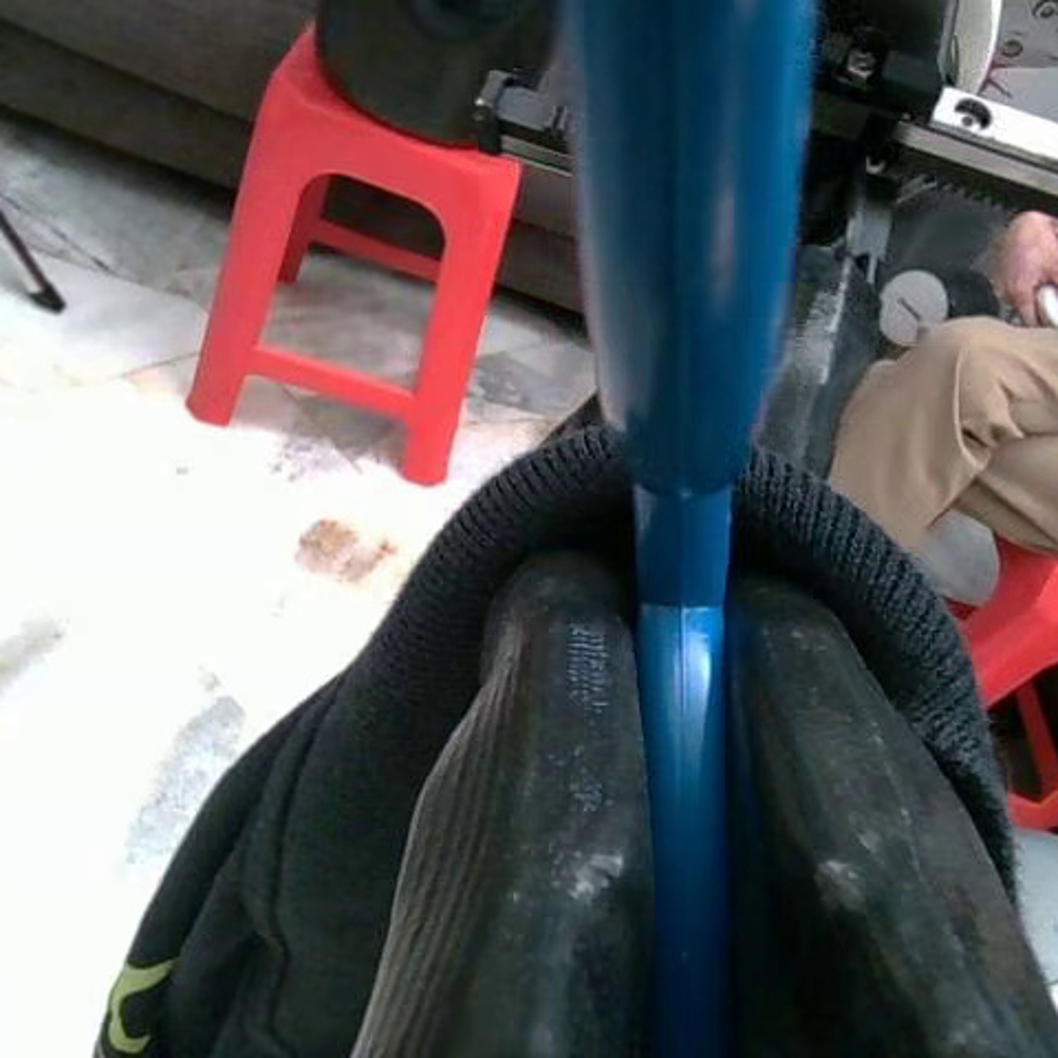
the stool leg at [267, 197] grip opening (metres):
0.06
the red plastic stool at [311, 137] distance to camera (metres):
0.93
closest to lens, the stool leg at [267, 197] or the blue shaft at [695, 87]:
blue shaft
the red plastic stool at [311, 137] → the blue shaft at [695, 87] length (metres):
1.01
